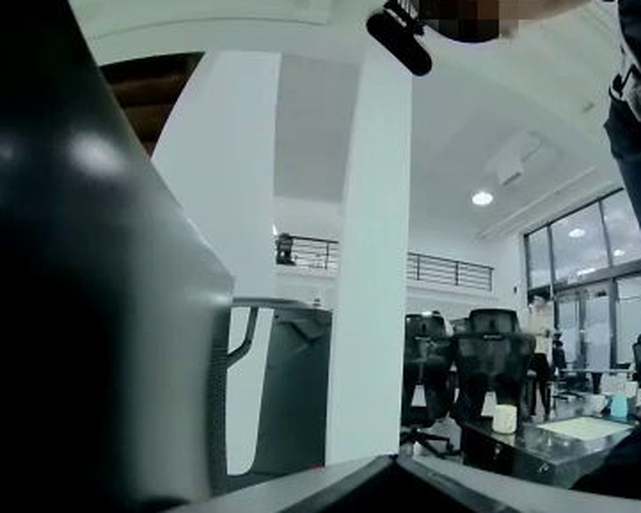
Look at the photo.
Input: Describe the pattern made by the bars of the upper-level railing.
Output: Parallel horizontal lines
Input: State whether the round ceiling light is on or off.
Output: On
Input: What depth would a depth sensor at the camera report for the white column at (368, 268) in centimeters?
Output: 81 cm.
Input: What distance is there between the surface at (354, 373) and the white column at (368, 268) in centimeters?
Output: 32 cm.
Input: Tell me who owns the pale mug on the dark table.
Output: The photo can't show who owns the mug.
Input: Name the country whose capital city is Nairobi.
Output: Kenya
